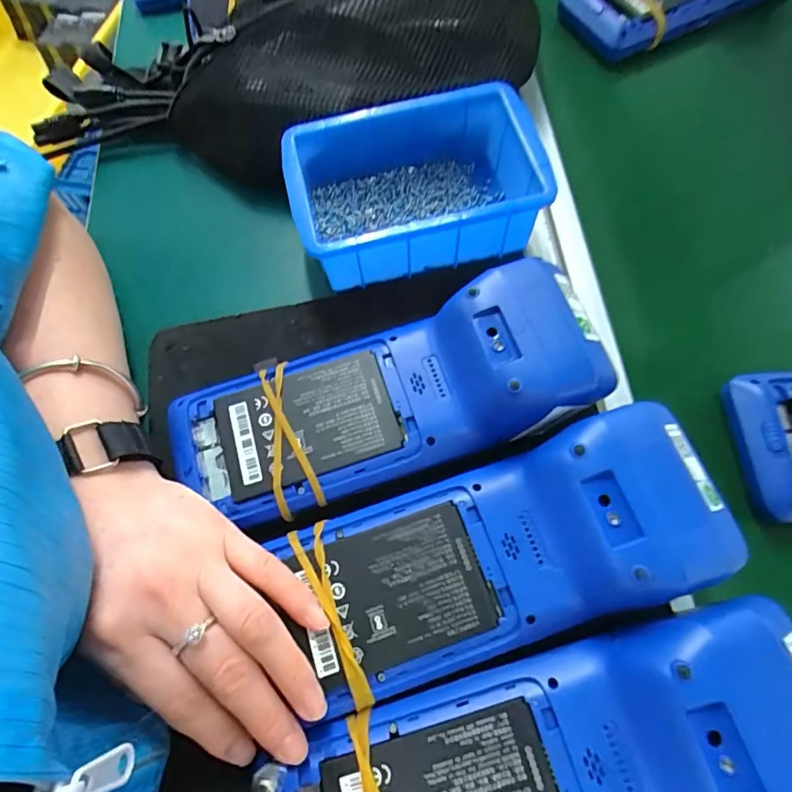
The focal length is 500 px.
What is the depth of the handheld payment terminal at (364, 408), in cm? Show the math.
Edges: (180, 482), (585, 314)
Actual size: about 22.6 cm
Size in pixels = sqrt((585 - 180)^2 + (482 - 314)^2) = 438 px
Distance from the camera = focal length * actual size / size in pixels = 500 * 22.6 / 438 = 25.8 cm
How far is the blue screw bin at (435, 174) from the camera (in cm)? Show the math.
Edges: (291, 214), (548, 157)
Actual size: about 16.4 cm
Size in pixels = sqrt((548 - 291)^2 + (214 - 157)^2) = 263 px
Distance from the camera = focal length * actual size / size in pixels = 500 * 16.4 / 263 = 31.2 cm
